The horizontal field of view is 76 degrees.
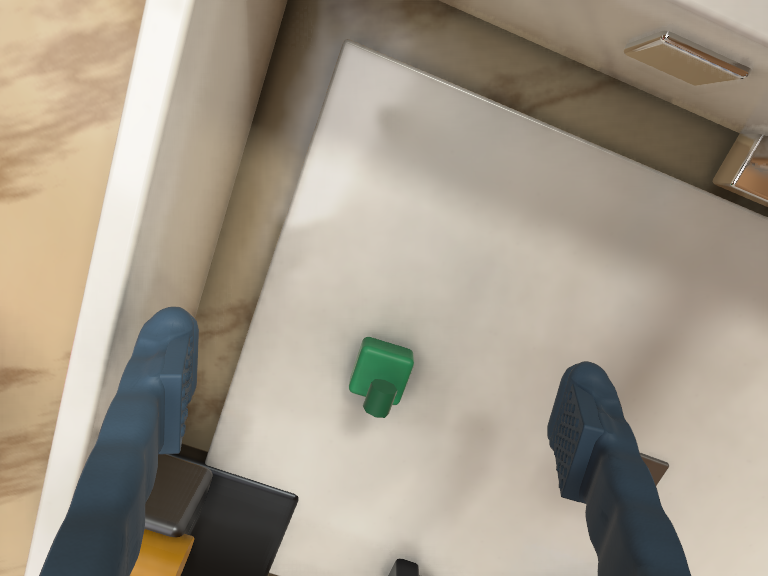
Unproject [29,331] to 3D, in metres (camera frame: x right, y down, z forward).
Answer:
(-0.183, 0.022, 0.253)

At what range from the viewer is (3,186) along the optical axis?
0.231 meters

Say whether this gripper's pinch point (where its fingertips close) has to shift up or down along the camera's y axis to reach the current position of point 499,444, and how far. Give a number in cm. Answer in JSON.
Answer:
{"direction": "down", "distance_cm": 5.1}

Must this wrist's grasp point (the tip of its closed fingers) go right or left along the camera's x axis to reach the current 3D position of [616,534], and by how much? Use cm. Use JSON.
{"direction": "right", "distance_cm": 5.2}

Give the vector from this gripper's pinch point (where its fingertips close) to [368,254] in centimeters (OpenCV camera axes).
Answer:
(-0.6, -4.6, 5.1)

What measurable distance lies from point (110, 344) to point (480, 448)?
0.182 meters

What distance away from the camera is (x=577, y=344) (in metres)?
0.237

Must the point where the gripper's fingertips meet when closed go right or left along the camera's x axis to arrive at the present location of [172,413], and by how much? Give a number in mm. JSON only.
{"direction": "left", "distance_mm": 56}

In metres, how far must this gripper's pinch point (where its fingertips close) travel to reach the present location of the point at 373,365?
0.055

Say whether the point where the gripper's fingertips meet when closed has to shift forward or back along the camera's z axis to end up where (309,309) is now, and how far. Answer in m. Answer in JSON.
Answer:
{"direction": "forward", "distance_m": 0.060}

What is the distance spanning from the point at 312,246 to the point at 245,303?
50 millimetres

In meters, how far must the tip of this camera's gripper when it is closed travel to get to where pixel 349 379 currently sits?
0.074

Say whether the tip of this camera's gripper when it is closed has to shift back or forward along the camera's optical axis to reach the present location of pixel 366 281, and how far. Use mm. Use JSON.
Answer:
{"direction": "forward", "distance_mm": 55}

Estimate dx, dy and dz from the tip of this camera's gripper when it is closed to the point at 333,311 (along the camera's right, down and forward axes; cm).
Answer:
(-2.3, -1.9, 6.0)

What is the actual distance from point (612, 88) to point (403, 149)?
0.095m

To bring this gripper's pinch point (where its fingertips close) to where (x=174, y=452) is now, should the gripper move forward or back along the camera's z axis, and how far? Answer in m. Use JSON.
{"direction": "back", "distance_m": 0.037}

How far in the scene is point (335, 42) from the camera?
0.689ft

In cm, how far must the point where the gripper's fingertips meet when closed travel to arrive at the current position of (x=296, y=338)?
7.7

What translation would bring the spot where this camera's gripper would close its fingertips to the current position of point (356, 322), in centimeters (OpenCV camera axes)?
(-1.2, -1.4, 6.2)

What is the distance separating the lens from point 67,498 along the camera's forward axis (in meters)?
0.174
